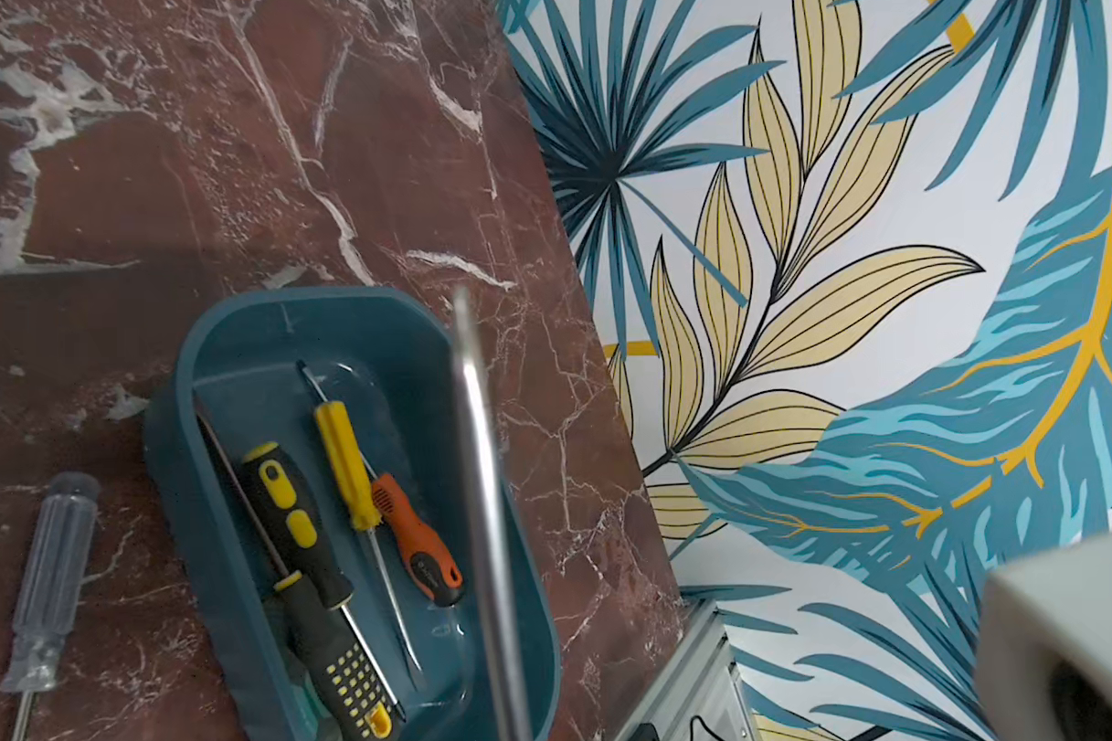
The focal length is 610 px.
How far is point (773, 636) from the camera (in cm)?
68.9
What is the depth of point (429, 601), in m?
0.37
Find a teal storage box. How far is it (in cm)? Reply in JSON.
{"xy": [364, 336], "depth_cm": 34.6}
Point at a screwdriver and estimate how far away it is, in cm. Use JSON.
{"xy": [424, 554], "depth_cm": 35.5}
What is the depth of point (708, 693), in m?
0.64
